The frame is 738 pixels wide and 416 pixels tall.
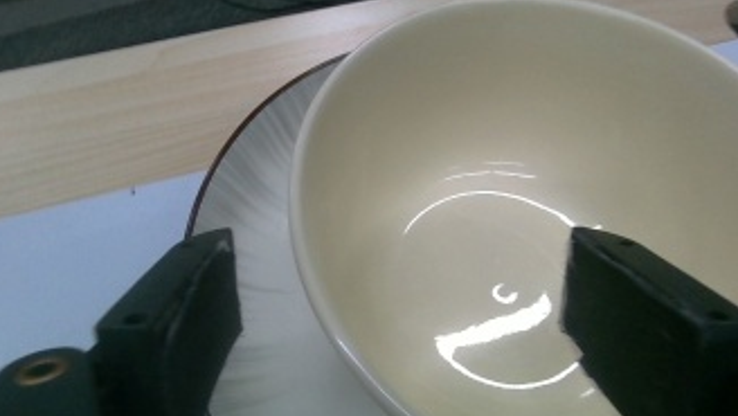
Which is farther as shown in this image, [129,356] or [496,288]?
[496,288]

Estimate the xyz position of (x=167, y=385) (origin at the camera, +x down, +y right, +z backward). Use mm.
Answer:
(24, -27, -64)

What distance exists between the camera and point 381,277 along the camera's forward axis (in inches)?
5.97

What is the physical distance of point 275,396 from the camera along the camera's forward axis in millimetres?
129

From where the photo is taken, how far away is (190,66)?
0.789 ft

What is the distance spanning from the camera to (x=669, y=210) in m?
0.140

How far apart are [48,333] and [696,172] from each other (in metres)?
0.197

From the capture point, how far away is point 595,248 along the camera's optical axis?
8.7 centimetres

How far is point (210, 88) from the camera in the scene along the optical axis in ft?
0.769

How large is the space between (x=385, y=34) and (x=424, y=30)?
1.2cm

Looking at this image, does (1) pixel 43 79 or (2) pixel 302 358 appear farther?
(1) pixel 43 79

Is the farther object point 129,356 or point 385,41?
point 385,41

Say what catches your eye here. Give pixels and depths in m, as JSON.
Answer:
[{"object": "plate", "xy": [262, 295], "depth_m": 0.147}]

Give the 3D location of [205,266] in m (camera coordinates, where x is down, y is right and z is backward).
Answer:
(0.010, -0.027, -0.081)

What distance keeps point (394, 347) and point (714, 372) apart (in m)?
0.088

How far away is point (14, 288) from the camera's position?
15.7 centimetres

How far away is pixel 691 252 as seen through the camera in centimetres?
13.4

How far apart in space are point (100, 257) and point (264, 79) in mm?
117
